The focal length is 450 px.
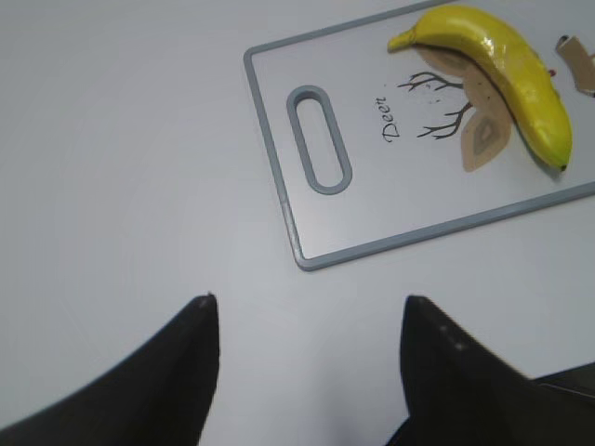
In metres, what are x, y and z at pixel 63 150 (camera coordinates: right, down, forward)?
(-0.225, -0.057, 0.439)

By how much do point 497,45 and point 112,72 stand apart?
363 millimetres

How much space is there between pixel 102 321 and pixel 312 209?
7.79 inches

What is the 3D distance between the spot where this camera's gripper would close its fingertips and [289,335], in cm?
25.2

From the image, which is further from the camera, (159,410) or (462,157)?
(462,157)

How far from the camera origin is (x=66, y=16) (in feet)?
1.616

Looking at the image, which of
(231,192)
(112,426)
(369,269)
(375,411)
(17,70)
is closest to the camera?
(112,426)

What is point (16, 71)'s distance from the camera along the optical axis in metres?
0.476

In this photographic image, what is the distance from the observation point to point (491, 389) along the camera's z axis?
0.251 ft

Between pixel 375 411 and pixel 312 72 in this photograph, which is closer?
pixel 375 411

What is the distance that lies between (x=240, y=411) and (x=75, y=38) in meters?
0.405

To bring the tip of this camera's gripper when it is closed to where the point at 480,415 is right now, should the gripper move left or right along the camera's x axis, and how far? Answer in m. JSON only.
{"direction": "right", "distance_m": 0.028}

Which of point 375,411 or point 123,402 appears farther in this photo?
point 375,411

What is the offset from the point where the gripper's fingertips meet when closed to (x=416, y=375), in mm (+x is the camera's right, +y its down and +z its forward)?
(26, 8, -10)

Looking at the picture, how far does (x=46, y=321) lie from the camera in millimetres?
385

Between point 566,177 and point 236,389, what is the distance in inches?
12.48

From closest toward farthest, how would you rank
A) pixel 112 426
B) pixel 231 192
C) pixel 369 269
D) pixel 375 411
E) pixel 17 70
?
1. pixel 112 426
2. pixel 375 411
3. pixel 369 269
4. pixel 231 192
5. pixel 17 70

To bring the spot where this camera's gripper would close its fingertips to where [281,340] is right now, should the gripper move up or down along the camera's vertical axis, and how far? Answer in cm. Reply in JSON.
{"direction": "down", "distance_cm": 7.2}

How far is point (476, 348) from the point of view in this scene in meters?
0.091

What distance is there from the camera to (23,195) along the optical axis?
1.401 feet

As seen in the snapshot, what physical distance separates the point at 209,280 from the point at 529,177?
280 millimetres

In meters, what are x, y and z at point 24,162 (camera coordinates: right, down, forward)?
(-0.262, -0.045, 0.439)

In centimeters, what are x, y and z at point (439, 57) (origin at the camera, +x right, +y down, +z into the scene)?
(13.0, -14.2, 42.7)

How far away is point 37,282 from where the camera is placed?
1.304 feet

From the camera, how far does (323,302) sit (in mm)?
369

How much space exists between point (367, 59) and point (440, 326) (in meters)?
0.376

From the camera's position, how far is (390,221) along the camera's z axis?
38.2 cm
